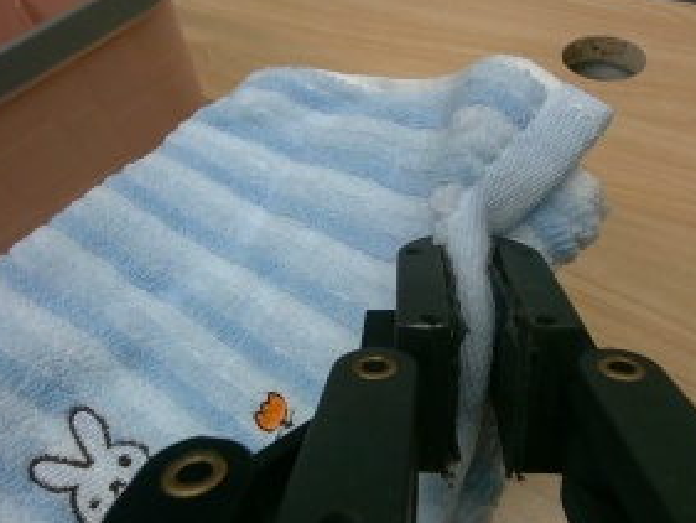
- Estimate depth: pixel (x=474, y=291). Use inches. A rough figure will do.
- 4 in
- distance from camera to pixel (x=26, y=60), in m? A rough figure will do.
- 0.23 m
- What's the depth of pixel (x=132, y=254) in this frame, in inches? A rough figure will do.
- 6 in
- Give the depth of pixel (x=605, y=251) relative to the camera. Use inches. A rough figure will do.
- 9 in
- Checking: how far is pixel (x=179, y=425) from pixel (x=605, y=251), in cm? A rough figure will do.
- 18 cm
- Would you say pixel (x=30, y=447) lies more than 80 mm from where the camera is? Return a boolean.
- true
